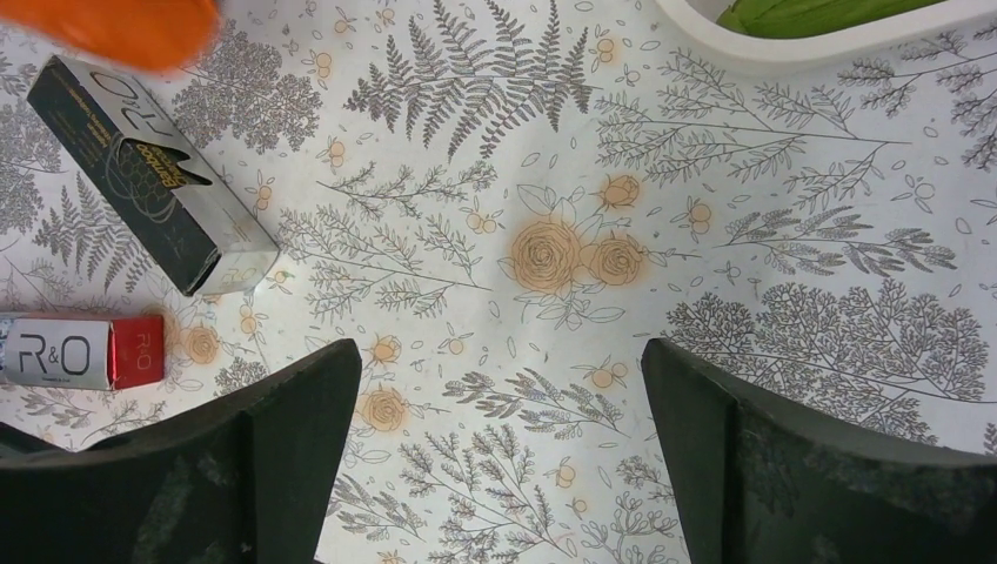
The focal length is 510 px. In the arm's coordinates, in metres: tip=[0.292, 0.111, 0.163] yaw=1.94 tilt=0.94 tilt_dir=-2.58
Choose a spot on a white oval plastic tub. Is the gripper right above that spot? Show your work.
White oval plastic tub: pixel (760, 58)
Going straight down, the gripper lands at: (569, 329)
Gap right in the image ~ 0.087 m
Gap up in the image ~ 0.109 m
Image right, in the arm's axes = (cos(yaw), sin(yaw)) = (cos(1.94), sin(1.94)) = (-0.361, 0.933)
Image up, in the arm's axes = (-sin(yaw), cos(yaw)) = (-0.933, -0.361)
Move = gap right * image right + gap up * image up = 0.087 * (-0.361, 0.933) + 0.109 * (-0.933, -0.361) = (-0.133, 0.042) m
Goal = tip + move = (0.292, 0.111) + (-0.133, 0.042) = (0.159, 0.153) m
Length of the move = sqrt((-0.133)**2 + 0.042**2) = 0.139 m
Lined up (within 0.02 m)? 0.139 >= 0.02, so no
